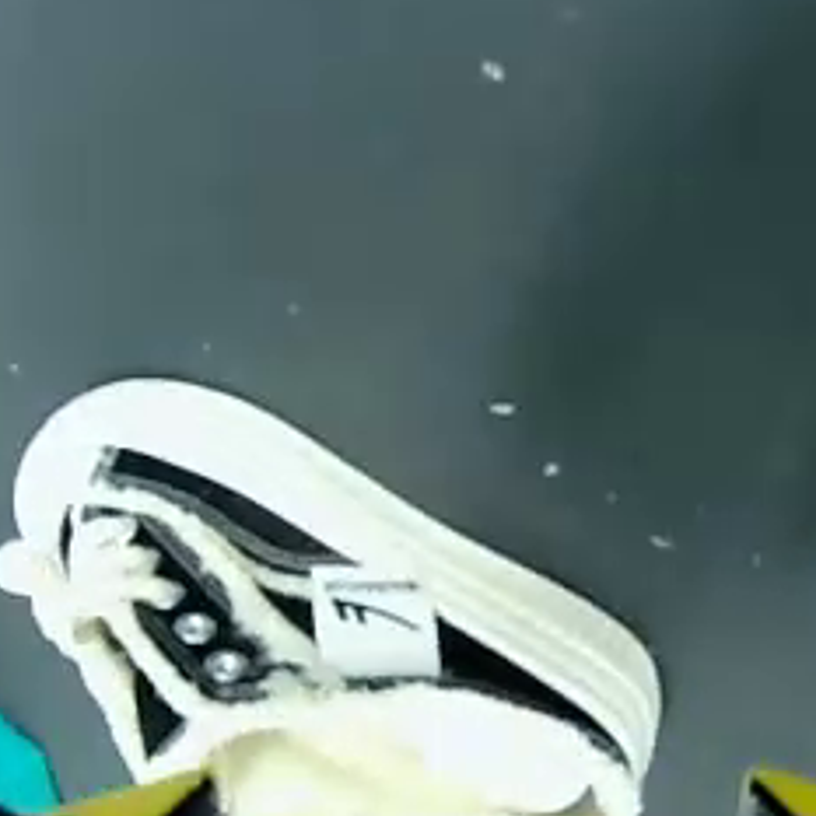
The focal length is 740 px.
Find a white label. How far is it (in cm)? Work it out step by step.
Pixel: (372, 621)
Opposite edges: (316, 621), (436, 621)
Size in pixels = 436 - 316 = 120 px
Physical size: about 3.3 cm
Depth = focal length * physical size / size in pixels = 740 * 3.3 / 120 = 20.4 cm
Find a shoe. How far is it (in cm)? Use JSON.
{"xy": [271, 625], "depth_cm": 19.8}
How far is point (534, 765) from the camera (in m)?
0.214
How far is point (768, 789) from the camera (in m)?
0.093
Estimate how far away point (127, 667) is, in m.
0.228
